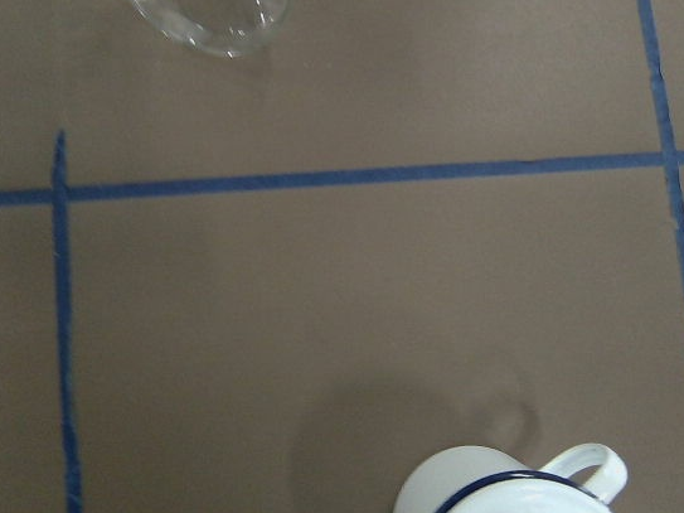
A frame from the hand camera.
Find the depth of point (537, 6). 37.7 centimetres.
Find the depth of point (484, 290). 35.1 centimetres.
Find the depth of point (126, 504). 33.9 centimetres.
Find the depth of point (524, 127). 36.4 centimetres.
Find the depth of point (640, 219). 35.7 centimetres.
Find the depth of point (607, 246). 35.5 centimetres.
